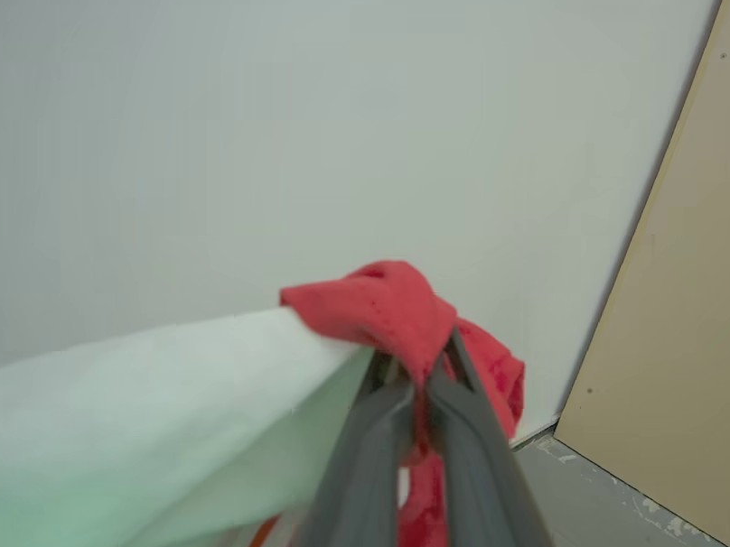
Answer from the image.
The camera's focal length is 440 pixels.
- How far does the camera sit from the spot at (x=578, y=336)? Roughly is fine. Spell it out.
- one hundred nine centimetres
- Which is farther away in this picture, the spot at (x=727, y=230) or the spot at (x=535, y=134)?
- the spot at (x=727, y=230)
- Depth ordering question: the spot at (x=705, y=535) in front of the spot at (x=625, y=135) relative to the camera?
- no
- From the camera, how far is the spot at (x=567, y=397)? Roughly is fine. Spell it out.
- one hundred twenty-three centimetres
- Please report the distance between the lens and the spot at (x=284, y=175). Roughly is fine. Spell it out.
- forty-six centimetres
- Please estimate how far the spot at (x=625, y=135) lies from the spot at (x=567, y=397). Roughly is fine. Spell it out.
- seventy-five centimetres
